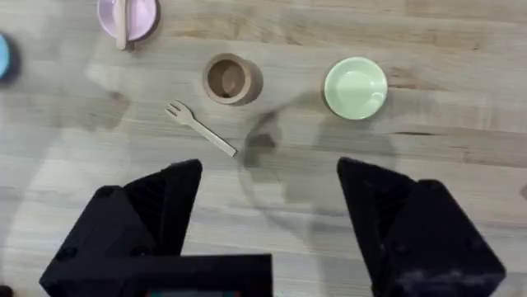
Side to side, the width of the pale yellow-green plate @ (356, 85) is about 3.1 inches.
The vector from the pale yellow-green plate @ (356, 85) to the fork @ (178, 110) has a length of 9.5 inches.
